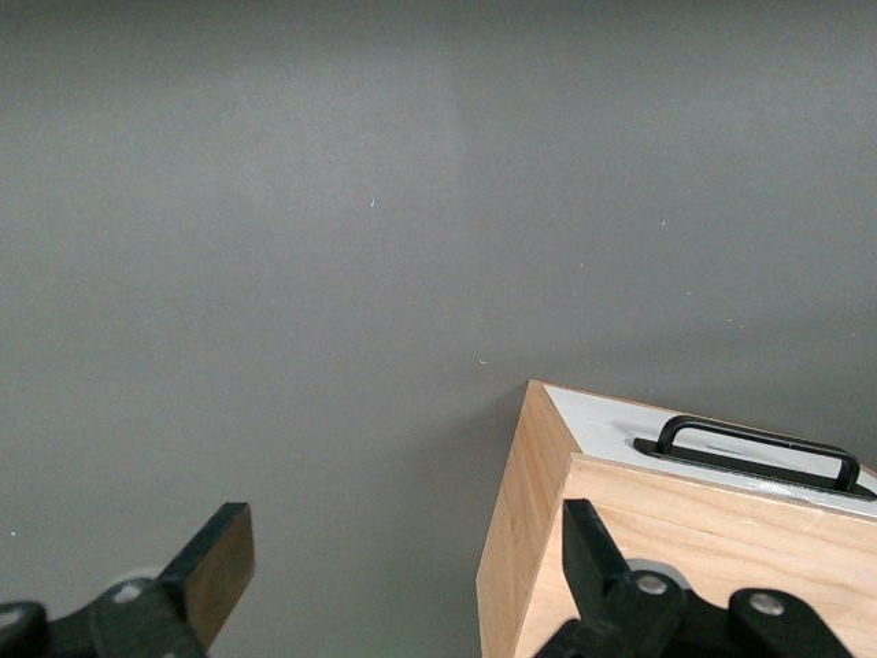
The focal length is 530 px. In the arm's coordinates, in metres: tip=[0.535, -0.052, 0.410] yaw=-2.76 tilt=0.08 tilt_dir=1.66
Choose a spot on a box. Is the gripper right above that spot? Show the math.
Box: pixel (646, 547)
Going straight down, the gripper lands at: (441, 330)
Error right in the picture ≈ 0.154 m
Error up in the picture ≈ -0.134 m
Picture right, in the arm's axes = (cos(yaw), sin(yaw)) = (cos(-2.76), sin(-2.76)) = (-0.928, -0.372)
Picture up, in the arm's axes = (-sin(yaw), cos(yaw)) = (0.372, -0.928)
Move = error right × picture right + error up × picture up = 0.154 × (-0.928, -0.372) + (-0.134) × (0.372, -0.928) = (-0.193, 0.067) m
New position = tip + move = (0.535, -0.052) + (-0.193, 0.067) = (0.342, 0.015) m
Distance to move = √((-0.193)² + 0.067²) = 0.204 m
Lined up (within 0.02 m)? 0.204 ≥ 0.02, so no
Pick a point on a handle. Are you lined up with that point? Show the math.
Handle: pixel (754, 453)
Going straight down, the gripper lands at: (441, 330)
Error right in the picture ≈ 0.290 m
Error up in the picture ≈ -0.104 m
Picture right, in the arm's axes = (cos(yaw), sin(yaw)) = (cos(-2.76), sin(-2.76)) = (-0.928, -0.372)
Picture up, in the arm's axes = (-sin(yaw), cos(yaw)) = (0.372, -0.928)
Move = error right × picture right + error up × picture up = 0.290 × (-0.928, -0.372) + (-0.104) × (0.372, -0.928) = (-0.308, -0.011) m
New position = tip + move = (0.535, -0.052) + (-0.308, -0.011) = (0.227, -0.063) m
Distance to move = √((-0.308)² + (-0.011)²) = 0.308 m
Lined up (within 0.02 m)? 0.308 ≥ 0.02, so no
